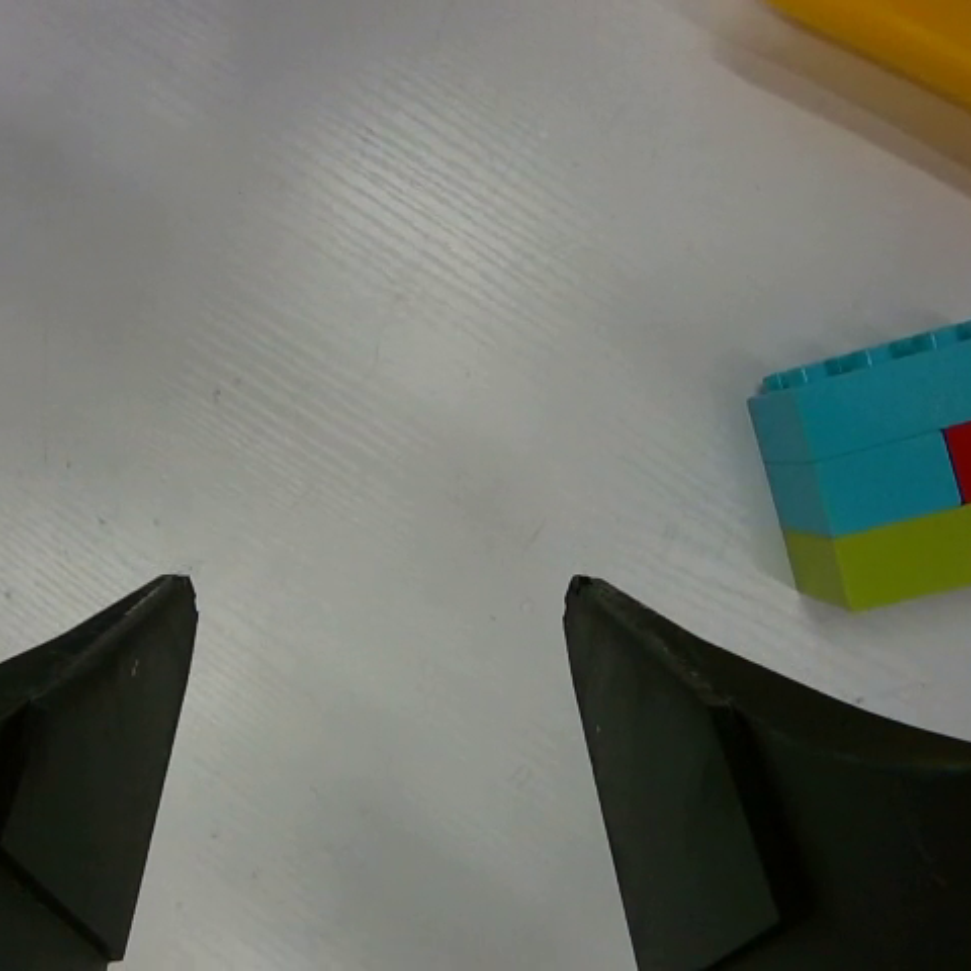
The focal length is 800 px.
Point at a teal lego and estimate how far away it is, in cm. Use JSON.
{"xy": [915, 385], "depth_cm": 19.0}
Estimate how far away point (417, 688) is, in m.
0.236
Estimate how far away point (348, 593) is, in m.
0.237
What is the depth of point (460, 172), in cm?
23.1
